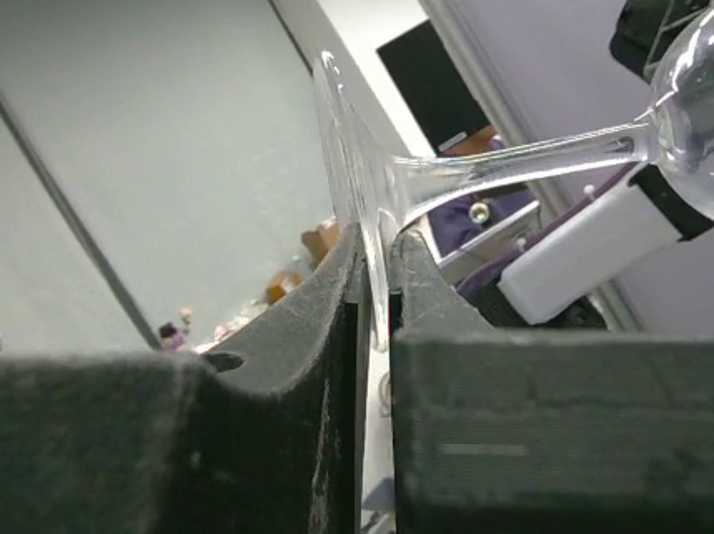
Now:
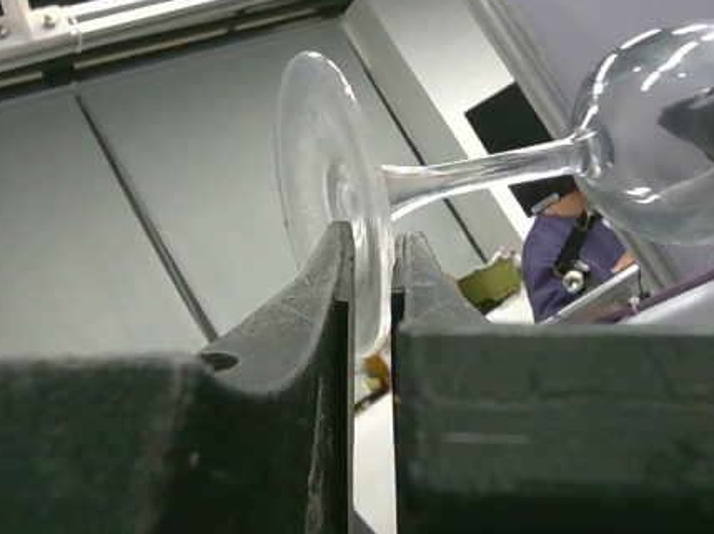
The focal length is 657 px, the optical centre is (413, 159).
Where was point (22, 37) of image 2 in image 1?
out of view
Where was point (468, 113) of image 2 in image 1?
[380, 51]
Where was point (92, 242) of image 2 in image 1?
out of view
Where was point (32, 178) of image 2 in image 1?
out of view
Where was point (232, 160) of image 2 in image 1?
[123, 86]
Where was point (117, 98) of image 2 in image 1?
out of view
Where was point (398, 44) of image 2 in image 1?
out of view
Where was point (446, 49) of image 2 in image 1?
out of view
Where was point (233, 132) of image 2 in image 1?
[124, 56]
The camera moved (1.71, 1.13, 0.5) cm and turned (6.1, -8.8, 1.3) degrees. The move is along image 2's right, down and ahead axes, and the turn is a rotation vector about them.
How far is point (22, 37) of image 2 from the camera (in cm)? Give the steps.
Match in image 1: out of view, so can't triangulate
Estimated depth ~ 55.2 cm
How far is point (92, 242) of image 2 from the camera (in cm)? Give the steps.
Match in image 1: out of view, so can't triangulate
Estimated depth ~ 239.6 cm
